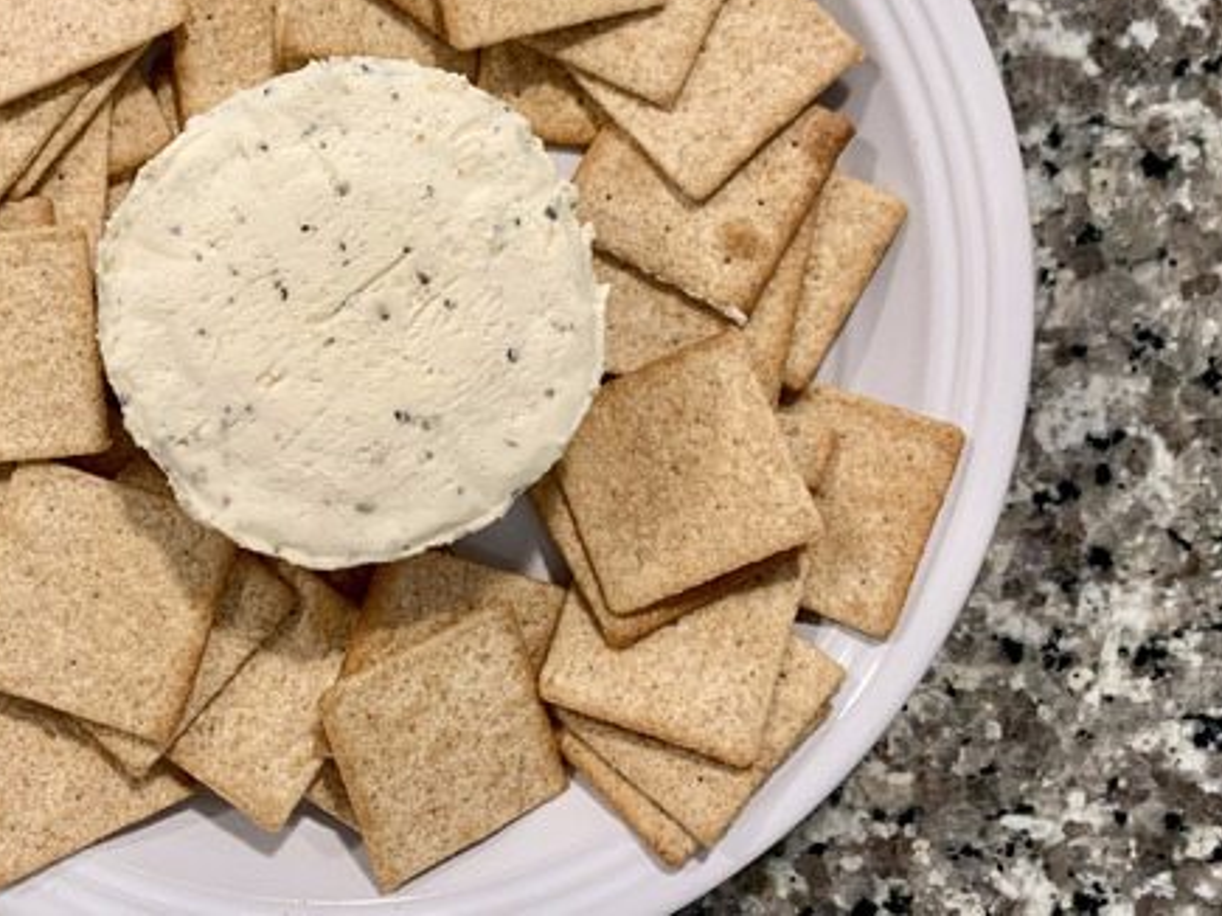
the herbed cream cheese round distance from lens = 12 in.
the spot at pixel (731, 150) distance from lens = 12 in.
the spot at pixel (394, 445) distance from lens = 12 in.
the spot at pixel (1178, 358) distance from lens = 14 in.
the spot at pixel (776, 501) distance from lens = 12 in.
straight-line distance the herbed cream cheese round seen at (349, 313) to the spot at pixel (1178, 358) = 6 in.
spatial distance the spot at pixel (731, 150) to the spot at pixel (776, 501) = 2 in.
